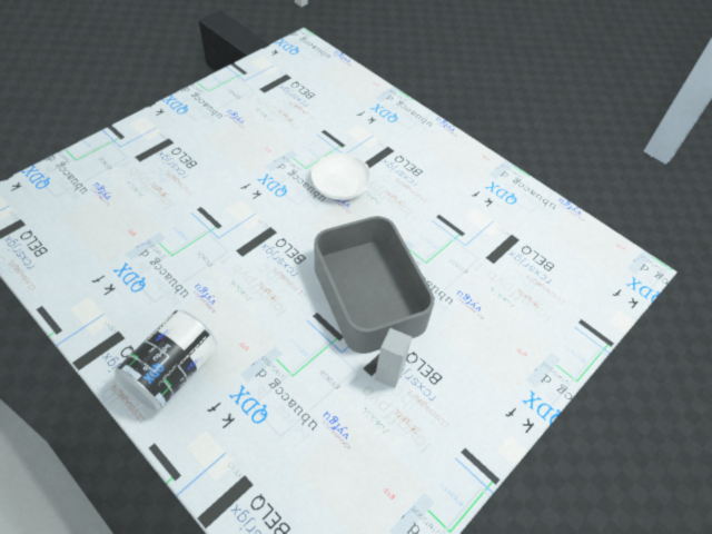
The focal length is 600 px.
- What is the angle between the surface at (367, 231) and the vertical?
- 0 deg
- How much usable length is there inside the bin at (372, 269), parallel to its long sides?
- 17 cm
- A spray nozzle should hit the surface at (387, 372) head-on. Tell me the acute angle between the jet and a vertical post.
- 90 deg
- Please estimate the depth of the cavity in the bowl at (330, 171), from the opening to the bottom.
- 2 cm
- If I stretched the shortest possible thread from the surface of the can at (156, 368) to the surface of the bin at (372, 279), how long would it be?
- 17 cm
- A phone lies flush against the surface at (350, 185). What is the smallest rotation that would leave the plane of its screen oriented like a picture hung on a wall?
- 89 deg
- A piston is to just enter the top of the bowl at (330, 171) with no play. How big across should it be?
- 10 cm
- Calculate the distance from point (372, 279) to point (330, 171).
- 23 cm
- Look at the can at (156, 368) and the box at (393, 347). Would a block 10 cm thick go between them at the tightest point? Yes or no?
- Yes
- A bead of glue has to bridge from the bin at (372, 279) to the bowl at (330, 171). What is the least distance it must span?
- 8 cm
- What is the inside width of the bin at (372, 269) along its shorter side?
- 12 cm
